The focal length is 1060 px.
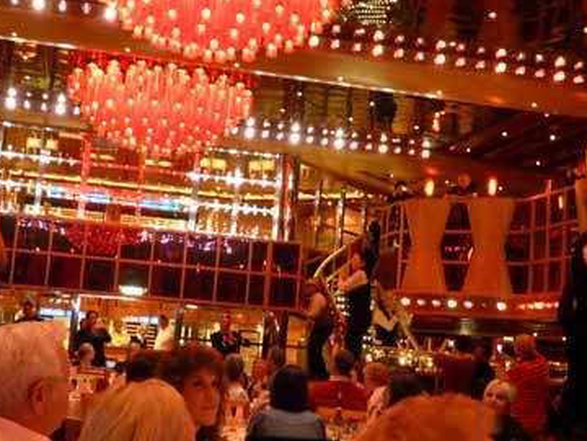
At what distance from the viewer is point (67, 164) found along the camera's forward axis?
20.6 metres

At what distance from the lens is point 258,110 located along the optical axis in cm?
1799

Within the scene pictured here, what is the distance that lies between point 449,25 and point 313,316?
366 centimetres

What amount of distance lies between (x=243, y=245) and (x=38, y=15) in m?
8.44

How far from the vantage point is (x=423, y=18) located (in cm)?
1196

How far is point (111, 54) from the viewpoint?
14373mm

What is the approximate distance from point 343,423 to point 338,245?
17488mm

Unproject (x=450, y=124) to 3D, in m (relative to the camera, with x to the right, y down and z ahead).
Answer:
(2.63, -1.60, 17.68)

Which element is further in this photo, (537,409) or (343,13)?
(343,13)

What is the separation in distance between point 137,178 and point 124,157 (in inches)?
19.3

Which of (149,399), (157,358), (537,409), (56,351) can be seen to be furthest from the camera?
(537,409)

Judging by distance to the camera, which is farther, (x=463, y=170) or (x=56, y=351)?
(x=463, y=170)

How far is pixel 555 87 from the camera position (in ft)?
44.8

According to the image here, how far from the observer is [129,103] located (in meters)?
12.4

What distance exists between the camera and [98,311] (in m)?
22.0

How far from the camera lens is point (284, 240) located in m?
20.5

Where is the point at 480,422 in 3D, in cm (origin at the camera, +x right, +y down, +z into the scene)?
(30, 33, 172)

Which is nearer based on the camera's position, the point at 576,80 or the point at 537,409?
the point at 537,409

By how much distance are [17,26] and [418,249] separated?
8099 millimetres

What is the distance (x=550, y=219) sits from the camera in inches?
661

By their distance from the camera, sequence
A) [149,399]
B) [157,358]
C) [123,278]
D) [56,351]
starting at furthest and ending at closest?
[123,278], [157,358], [56,351], [149,399]

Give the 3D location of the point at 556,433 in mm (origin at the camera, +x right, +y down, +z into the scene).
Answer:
(1621, 1310, 6538)

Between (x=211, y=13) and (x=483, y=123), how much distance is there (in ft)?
33.1
